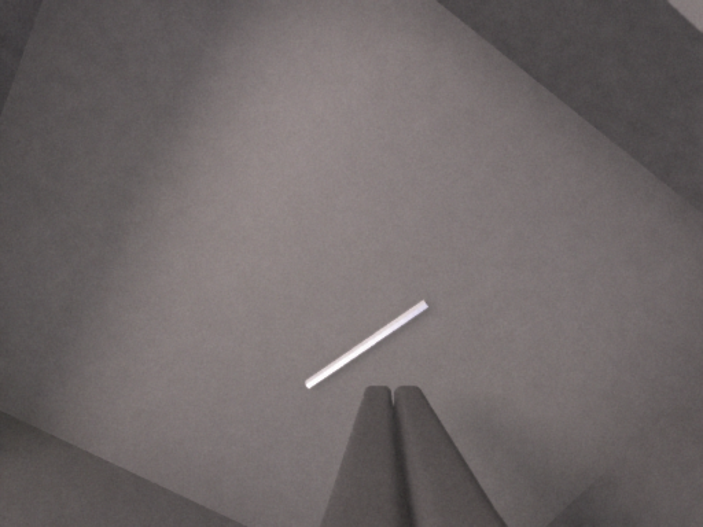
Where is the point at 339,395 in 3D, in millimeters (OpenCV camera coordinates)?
(-4, 48, 139)

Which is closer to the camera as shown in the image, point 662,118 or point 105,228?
point 662,118

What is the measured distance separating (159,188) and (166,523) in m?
0.120

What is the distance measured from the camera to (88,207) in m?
0.119

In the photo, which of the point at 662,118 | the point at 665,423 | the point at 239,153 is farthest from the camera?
the point at 665,423

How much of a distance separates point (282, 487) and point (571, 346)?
12.0 cm

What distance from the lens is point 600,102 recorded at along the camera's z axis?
0.096 meters

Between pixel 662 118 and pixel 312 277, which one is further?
pixel 312 277

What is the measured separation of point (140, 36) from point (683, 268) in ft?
0.579

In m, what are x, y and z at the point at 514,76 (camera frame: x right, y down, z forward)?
(0.045, -0.052, 0.108)

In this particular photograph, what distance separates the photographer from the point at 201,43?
0.345ft

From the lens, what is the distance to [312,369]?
136mm

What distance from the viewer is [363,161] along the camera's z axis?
0.115m

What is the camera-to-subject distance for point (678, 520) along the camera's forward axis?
0.122 m

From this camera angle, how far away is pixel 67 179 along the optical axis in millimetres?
116

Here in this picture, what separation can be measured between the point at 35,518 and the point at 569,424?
0.182 m

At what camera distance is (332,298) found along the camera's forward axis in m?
0.128
